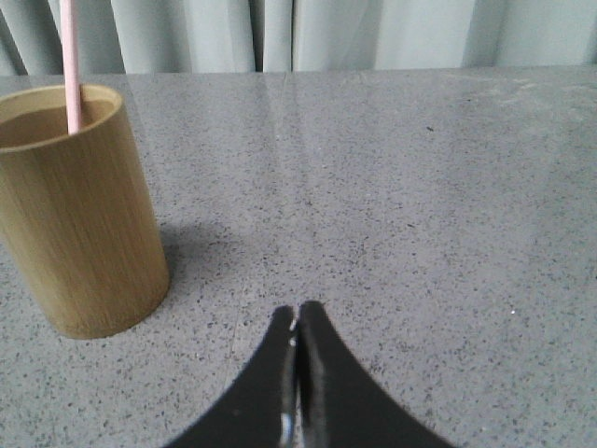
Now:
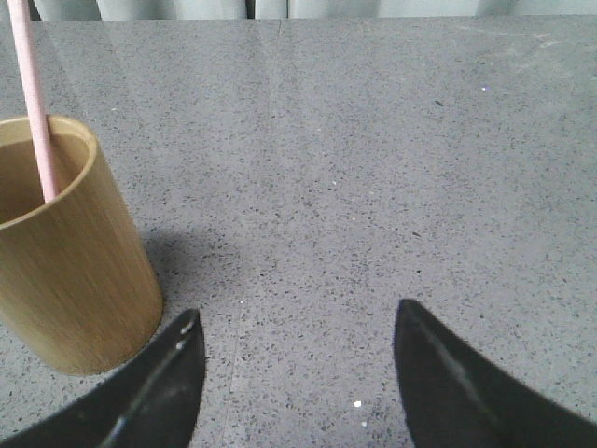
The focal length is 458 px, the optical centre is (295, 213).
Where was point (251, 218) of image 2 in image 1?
[255, 214]
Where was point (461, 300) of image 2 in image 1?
[455, 276]
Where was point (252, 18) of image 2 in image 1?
[260, 71]
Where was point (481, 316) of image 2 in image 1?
[475, 289]
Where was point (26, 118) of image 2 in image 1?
[62, 88]
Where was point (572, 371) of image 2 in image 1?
[566, 333]
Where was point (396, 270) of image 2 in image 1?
[393, 253]
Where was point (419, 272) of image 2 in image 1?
[414, 254]
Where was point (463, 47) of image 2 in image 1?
[450, 88]
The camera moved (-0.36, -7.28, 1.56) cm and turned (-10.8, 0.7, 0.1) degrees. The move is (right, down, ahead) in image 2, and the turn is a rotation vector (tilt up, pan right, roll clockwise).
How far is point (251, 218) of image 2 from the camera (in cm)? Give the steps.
Match in image 1: (255, 214)
Lens distortion: small
Without the rotation = (255, 214) rotated by (10.8, -0.7, -0.1) degrees = (249, 127)
Parallax in y = 127 - 218 = -91 px
Pixels from centre = 127 - 213 = -86 px
Depth = (focal length × move down - pixels from centre × move ahead) / parallax = (458 × (-7.28) - (-86) × 1.56) / (-91) = (-3334.24 - (-134.16)) / (-91) = -3200.08 / (-91) = 35.2 cm
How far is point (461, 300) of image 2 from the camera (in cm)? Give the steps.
Match in image 1: (455, 276)
Lens distortion: small
Without the rotation = (455, 276) rotated by (10.8, -0.7, -0.1) degrees = (448, 189)
Parallax in y = 189 - 300 = -111 px
Pixels from centre = 189 - 213 = -24 px
Depth = (focal length × move down - pixels from centre × move ahead) / parallax = (458 × (-7.28) - (-24) × 1.56) / (-111) = (-3334.24 - (-37.44)) / (-111) = -3296.8 / (-111) = 29.7 cm
